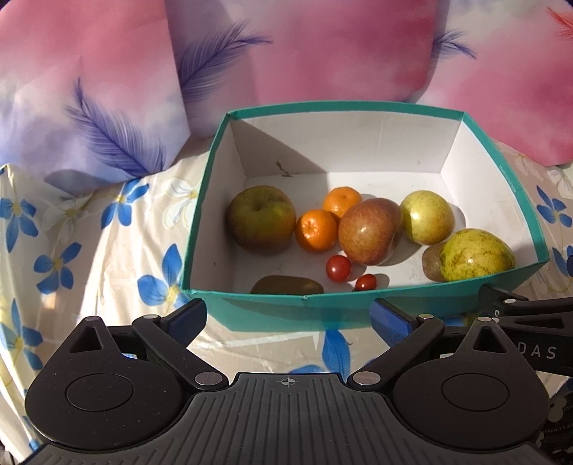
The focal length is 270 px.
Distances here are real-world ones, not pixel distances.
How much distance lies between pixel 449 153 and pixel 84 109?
0.508m

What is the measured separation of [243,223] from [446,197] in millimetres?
260

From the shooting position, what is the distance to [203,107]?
36.5 cm

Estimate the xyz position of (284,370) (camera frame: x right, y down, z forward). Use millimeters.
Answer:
(-2, 121, 223)

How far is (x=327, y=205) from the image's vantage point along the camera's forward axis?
0.919 feet

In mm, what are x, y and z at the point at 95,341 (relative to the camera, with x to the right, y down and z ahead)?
(-70, 38, 75)

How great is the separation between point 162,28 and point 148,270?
30.4 cm

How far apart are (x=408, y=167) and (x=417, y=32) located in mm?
233

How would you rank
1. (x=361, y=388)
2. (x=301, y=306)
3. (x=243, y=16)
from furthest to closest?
(x=243, y=16), (x=301, y=306), (x=361, y=388)

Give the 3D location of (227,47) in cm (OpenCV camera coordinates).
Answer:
(-8.3, -26.2, 29.8)

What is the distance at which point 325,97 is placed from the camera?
0.391m

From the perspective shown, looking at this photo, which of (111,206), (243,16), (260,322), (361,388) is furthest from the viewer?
(111,206)

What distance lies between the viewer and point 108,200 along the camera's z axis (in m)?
0.363

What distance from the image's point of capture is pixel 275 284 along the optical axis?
23.2cm

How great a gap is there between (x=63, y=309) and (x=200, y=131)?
348 millimetres

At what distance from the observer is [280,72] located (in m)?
0.346

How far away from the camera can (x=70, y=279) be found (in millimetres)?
293

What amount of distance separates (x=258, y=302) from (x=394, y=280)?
161mm

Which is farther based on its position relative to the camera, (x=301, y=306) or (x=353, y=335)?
(x=353, y=335)

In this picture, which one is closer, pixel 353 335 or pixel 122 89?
pixel 353 335

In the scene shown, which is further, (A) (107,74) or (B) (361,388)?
(A) (107,74)

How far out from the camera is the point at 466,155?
0.258m

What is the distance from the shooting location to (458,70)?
331mm
